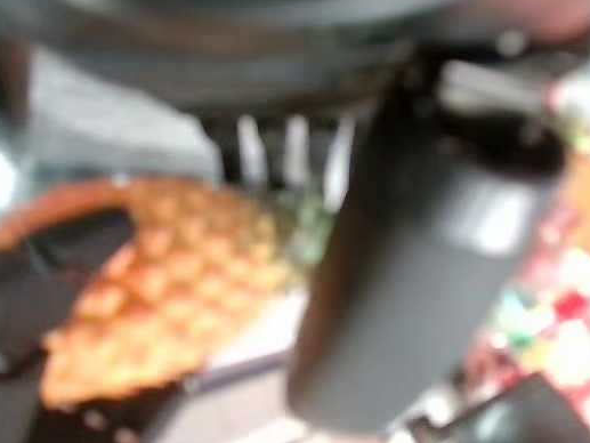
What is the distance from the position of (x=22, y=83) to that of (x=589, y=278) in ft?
1.135

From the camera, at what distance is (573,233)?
240 millimetres

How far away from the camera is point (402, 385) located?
6.5 centimetres

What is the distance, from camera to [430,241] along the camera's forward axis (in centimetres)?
4.7

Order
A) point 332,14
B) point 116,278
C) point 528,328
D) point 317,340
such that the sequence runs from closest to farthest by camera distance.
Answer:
point 332,14 → point 317,340 → point 116,278 → point 528,328

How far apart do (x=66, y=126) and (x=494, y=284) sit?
582mm

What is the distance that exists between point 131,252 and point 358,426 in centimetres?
10.7

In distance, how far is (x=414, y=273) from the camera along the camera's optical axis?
0.050 m

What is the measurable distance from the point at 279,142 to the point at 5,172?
0.138 m

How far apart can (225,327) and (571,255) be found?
24.0cm

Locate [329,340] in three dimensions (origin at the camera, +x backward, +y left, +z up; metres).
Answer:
(-0.067, -0.007, -0.023)

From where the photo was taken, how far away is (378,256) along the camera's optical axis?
5.3 cm

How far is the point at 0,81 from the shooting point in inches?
5.66

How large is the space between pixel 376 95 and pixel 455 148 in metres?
0.026

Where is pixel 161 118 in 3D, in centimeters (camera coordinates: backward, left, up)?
(-57.6, 22.1, 17.0)

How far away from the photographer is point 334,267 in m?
0.062

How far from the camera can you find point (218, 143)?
0.499ft

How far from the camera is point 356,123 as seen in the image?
0.456 ft

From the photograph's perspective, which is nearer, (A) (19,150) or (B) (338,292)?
(B) (338,292)

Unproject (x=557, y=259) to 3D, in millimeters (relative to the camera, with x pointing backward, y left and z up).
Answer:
(-242, -187, -27)

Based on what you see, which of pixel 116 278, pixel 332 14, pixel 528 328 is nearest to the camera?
pixel 332 14

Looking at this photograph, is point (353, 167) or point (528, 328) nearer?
point (353, 167)
